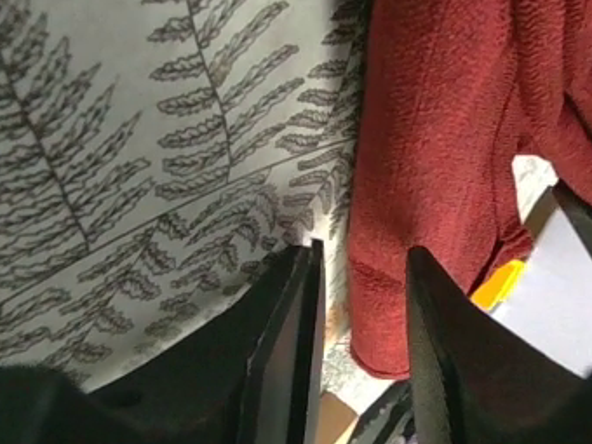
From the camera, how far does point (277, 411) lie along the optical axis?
9.1 centimetres

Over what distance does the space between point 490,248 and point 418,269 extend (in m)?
0.092

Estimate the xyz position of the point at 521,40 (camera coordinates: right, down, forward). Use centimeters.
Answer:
(3.8, -3.1, 12.2)

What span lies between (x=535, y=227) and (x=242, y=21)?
0.521 metres

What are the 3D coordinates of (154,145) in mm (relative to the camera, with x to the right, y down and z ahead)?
(-16, -9, 88)

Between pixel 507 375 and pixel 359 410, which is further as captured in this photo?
pixel 359 410

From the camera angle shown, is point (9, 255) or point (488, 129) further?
point (488, 129)

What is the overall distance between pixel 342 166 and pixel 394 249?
25 millimetres

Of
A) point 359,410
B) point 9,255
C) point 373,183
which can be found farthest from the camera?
point 359,410

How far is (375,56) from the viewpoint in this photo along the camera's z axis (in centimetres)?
11.2

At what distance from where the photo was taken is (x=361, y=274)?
0.585ft

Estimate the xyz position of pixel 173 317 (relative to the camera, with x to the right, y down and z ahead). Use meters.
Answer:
(-0.019, 0.015, 0.122)

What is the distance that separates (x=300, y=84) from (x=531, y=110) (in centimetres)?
6.2

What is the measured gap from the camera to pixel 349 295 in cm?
19.5

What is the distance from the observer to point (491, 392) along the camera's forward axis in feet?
0.245

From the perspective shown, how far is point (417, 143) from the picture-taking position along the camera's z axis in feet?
0.403

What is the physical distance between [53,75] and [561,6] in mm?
84

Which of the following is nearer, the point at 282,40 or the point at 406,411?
the point at 282,40

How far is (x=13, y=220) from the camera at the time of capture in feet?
0.248

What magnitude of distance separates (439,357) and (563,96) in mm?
84

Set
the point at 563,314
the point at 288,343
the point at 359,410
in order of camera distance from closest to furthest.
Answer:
the point at 288,343 < the point at 359,410 < the point at 563,314

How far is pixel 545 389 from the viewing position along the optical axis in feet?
0.247

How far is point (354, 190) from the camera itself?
0.148m
